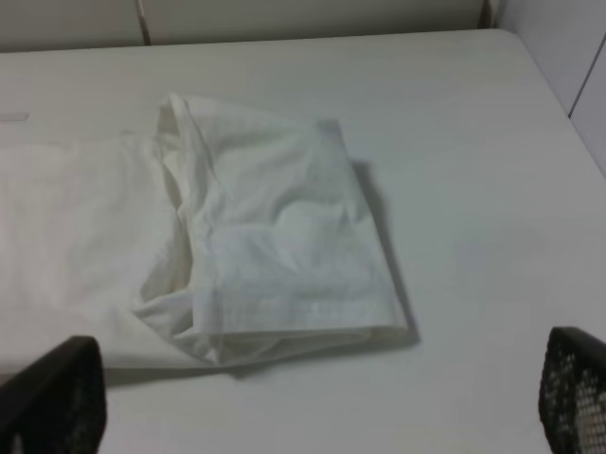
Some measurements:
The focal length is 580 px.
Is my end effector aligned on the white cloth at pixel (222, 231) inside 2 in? No.
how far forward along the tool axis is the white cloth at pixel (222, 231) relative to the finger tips About 30.6 cm.
